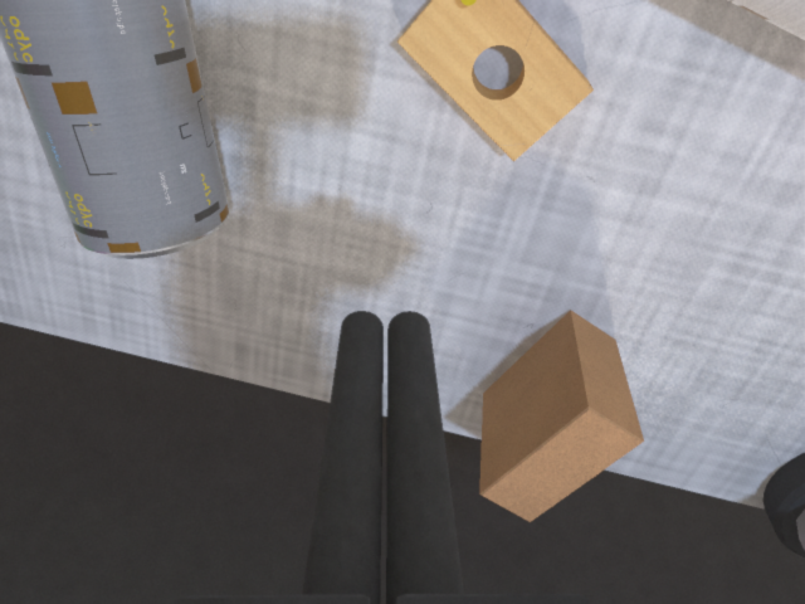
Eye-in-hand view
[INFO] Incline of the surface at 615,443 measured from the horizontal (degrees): 0
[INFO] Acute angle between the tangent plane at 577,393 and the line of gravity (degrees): 0
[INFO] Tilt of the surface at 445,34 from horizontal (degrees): 0
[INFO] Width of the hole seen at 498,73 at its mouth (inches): 0.8
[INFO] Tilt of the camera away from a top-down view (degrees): 34
